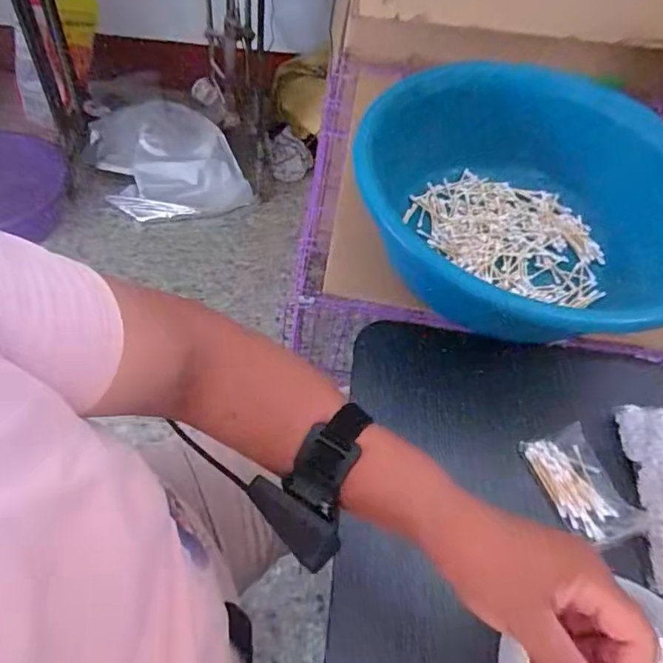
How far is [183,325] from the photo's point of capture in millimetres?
340

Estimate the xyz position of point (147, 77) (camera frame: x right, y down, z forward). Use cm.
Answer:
(-53.6, -73.6, 144.6)

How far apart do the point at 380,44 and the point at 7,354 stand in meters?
0.86

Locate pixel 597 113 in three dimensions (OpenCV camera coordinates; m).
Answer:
(0.315, -0.260, 0.650)

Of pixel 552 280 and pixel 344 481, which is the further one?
pixel 552 280

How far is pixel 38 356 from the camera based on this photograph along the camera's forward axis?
224mm

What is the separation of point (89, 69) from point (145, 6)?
33.2 cm

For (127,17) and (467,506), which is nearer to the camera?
(467,506)

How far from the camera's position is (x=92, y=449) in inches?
9.86

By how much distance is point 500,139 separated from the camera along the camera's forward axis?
2.295 ft

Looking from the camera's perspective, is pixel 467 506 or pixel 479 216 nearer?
pixel 467 506

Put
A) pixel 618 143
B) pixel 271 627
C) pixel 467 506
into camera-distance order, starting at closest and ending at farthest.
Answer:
pixel 467 506 → pixel 618 143 → pixel 271 627

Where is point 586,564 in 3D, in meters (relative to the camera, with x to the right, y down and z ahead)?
(0.140, 0.130, 0.296)

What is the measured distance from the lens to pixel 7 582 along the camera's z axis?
7.18 inches

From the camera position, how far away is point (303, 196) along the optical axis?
1.39 metres

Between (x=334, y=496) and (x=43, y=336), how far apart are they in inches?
8.23

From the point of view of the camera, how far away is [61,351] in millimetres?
235

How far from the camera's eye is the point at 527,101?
0.66 meters

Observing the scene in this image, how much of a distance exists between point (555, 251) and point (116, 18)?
4.034 ft

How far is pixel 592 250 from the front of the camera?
707mm

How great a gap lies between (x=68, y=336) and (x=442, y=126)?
595 mm

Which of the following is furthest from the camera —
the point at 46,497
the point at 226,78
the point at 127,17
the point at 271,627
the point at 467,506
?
the point at 226,78

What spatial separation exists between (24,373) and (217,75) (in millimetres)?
1413
